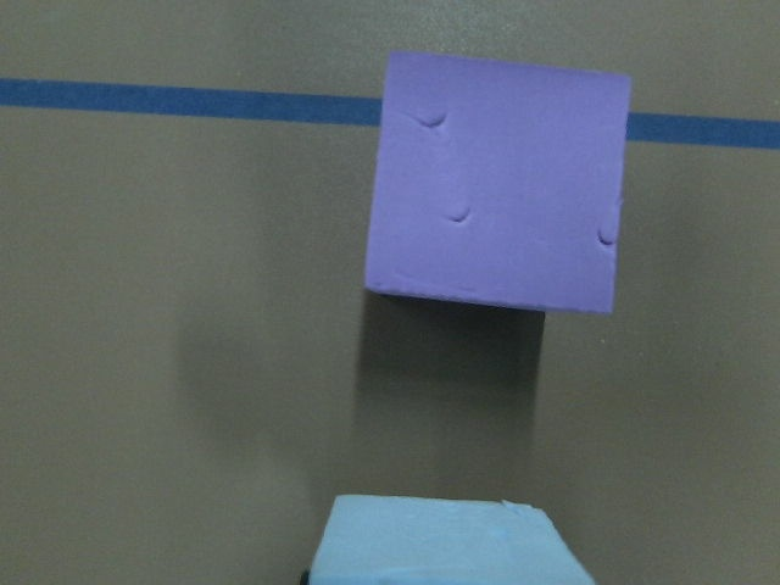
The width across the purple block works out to 2.4 inches.
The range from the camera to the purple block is 5.5 inches.
